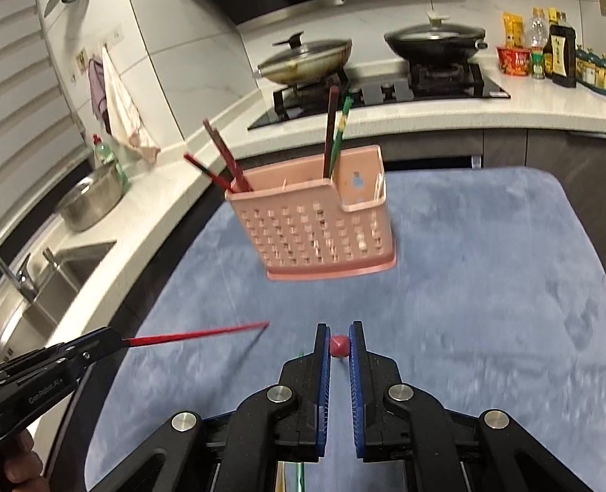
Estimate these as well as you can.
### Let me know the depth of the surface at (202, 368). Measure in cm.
I'd estimate 36.9cm.

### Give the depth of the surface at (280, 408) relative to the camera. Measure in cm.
Around 6.9cm.

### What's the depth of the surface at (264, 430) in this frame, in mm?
That's 61mm.

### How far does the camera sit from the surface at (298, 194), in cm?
It's roughly 33.5cm from the lens.

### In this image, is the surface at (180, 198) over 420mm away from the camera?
Yep.

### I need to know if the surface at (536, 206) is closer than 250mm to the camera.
Nope.

